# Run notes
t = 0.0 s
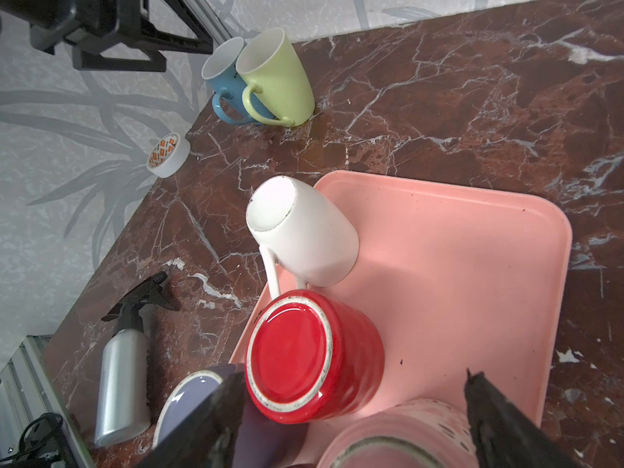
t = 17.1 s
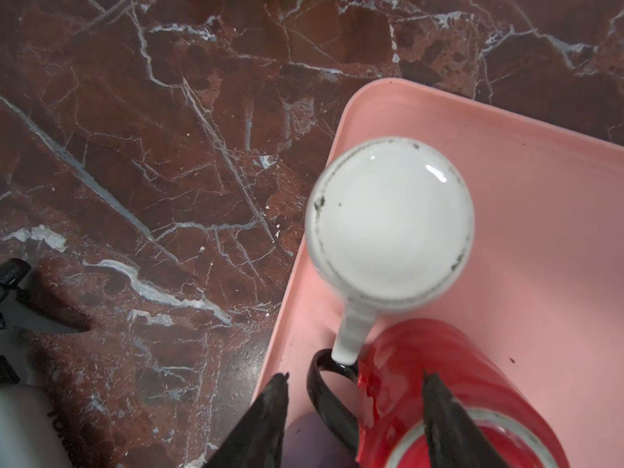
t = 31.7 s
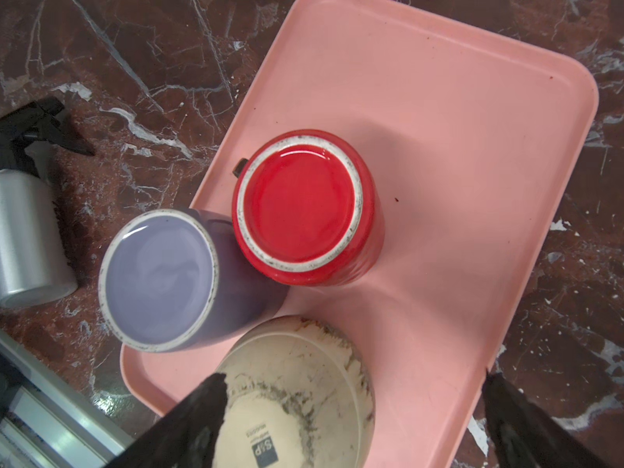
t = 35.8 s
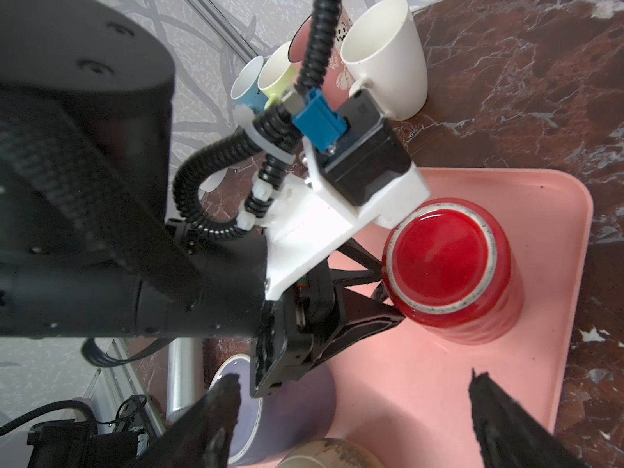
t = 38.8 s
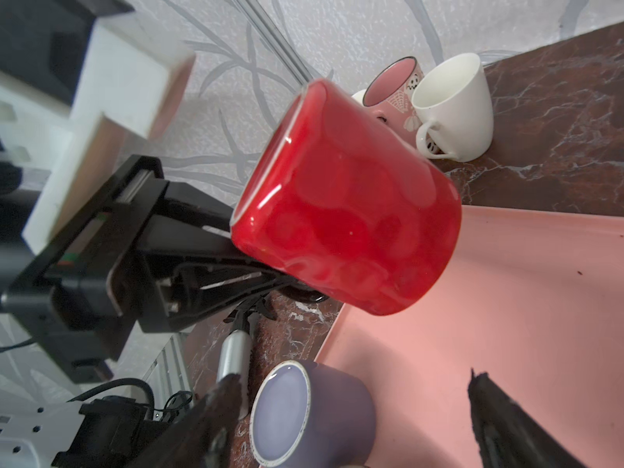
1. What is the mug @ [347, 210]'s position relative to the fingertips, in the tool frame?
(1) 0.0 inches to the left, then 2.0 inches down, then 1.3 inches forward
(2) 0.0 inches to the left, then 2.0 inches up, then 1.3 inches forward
(2)
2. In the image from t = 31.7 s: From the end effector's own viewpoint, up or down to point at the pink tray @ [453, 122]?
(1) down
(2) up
(2)
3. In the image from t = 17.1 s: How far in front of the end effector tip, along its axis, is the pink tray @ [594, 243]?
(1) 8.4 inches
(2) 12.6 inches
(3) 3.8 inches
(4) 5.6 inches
(3)
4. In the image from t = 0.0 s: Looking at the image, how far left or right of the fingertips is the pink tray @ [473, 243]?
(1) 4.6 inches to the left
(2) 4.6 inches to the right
(2)
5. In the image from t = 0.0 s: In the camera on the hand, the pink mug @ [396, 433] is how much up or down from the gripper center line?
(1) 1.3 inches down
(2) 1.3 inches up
(1)
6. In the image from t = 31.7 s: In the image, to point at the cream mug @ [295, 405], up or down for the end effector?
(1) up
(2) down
(2)
